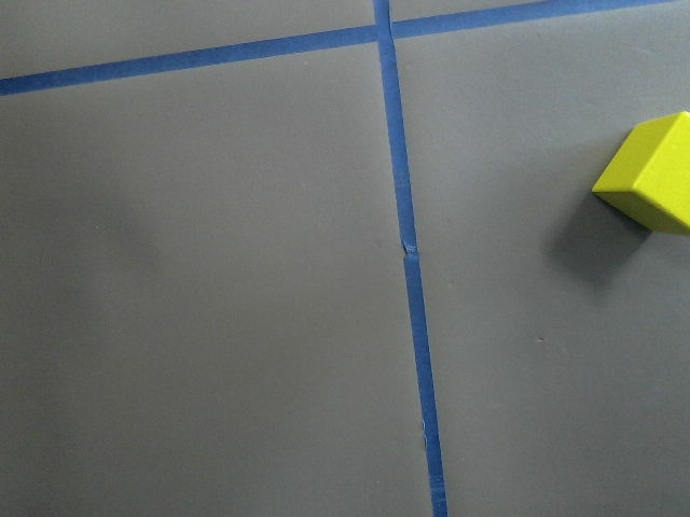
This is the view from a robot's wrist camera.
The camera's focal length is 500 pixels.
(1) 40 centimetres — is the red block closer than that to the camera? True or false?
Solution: No red block in this image
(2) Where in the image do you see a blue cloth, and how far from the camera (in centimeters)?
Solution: Not found
